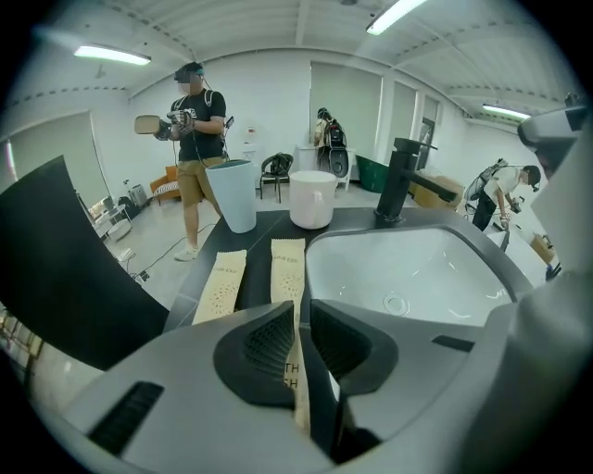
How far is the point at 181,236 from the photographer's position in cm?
143.3

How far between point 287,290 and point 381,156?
3548 millimetres

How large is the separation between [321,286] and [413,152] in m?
0.285

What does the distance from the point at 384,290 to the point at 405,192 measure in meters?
0.209

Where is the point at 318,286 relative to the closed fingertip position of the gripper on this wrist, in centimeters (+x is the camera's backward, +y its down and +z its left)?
(-6.2, 1.4, -1.8)

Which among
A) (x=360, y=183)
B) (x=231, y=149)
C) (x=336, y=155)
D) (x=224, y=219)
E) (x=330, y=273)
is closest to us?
(x=330, y=273)

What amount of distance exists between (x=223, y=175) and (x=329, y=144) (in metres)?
2.017

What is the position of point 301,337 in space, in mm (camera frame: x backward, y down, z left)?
(-125, 108, -3)

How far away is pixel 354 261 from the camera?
210mm

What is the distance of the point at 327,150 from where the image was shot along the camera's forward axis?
6.050 ft

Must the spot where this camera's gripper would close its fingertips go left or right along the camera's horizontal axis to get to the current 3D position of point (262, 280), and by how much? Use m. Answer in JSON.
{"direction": "left", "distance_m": 0.053}

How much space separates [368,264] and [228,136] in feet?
9.798

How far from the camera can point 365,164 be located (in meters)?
2.270

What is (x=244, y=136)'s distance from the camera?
2027 mm

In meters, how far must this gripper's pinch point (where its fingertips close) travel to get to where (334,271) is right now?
0.094

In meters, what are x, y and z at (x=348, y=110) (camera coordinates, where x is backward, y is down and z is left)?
(-2.131, -2.454, -1.001)

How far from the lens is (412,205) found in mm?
2123

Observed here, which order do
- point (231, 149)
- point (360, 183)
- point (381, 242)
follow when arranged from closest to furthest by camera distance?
1. point (381, 242)
2. point (231, 149)
3. point (360, 183)

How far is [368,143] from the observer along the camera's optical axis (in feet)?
8.372

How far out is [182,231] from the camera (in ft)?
4.923

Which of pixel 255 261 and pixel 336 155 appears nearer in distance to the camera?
pixel 255 261

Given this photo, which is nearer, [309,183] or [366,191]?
[309,183]

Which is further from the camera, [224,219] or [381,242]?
[224,219]

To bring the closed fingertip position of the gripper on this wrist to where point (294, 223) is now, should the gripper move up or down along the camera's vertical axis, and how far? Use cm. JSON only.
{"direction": "up", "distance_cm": 7.4}

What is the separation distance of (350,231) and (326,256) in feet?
0.257

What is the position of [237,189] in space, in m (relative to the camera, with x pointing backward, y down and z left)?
(-0.206, -0.072, 0.096)

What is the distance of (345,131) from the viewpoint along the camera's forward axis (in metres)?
2.393
